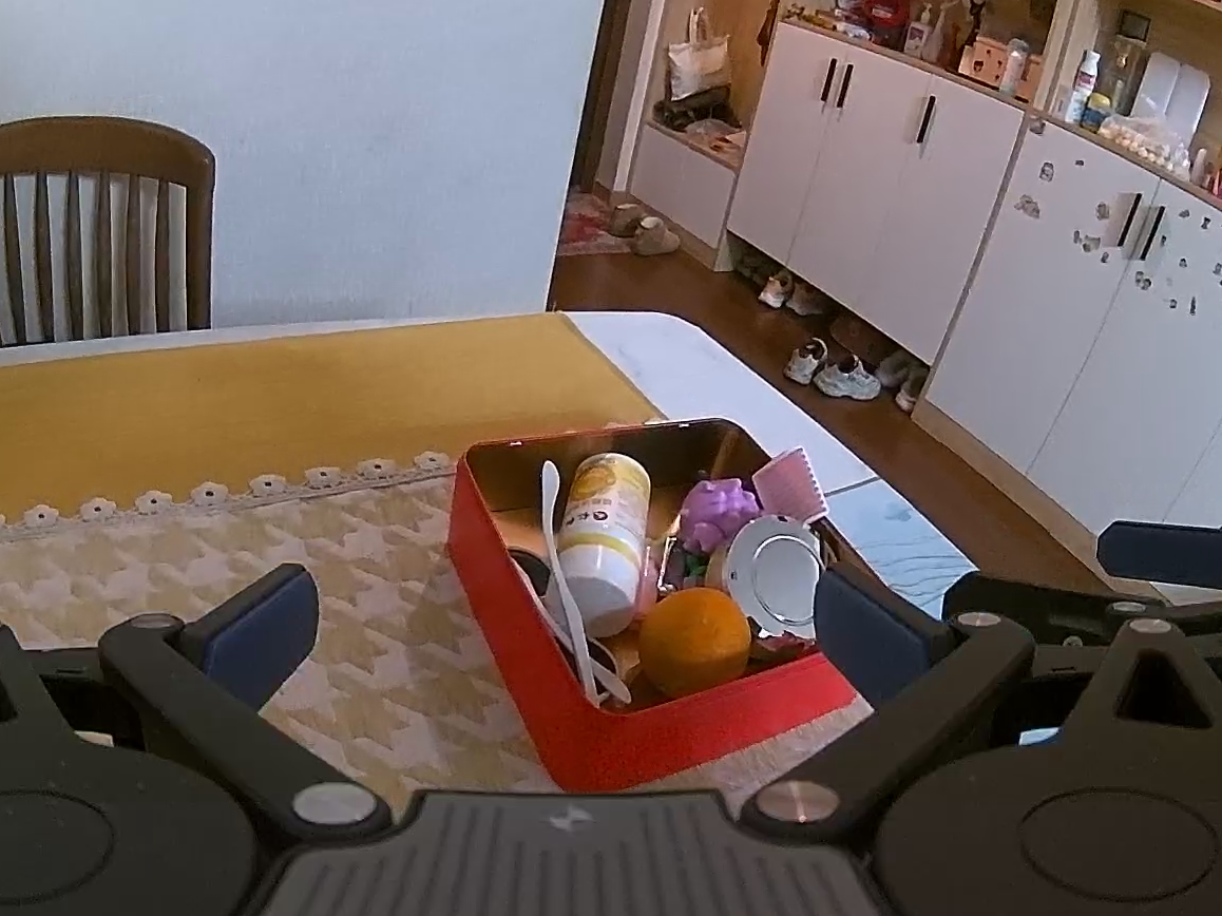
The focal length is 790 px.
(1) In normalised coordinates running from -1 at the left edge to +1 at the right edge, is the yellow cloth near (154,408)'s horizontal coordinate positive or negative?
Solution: Negative
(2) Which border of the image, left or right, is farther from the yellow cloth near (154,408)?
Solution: Right
